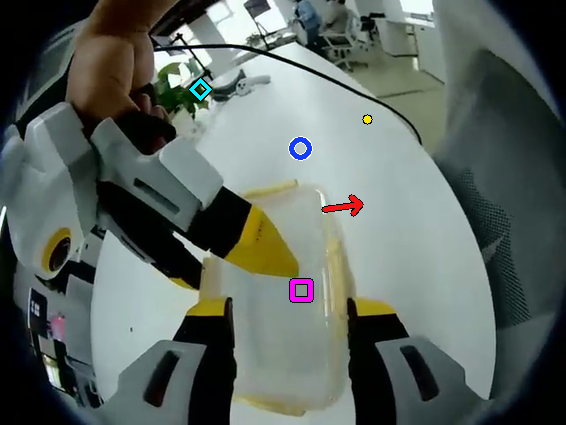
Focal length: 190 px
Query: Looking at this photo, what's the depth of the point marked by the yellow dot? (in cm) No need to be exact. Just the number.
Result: 27
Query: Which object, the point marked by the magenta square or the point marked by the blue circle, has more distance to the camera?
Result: point marked by the blue circle
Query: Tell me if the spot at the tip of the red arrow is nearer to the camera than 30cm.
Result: Yes
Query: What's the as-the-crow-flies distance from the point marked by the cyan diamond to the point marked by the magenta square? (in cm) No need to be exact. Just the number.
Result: 58
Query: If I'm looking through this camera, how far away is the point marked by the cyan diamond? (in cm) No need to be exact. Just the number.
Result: 43
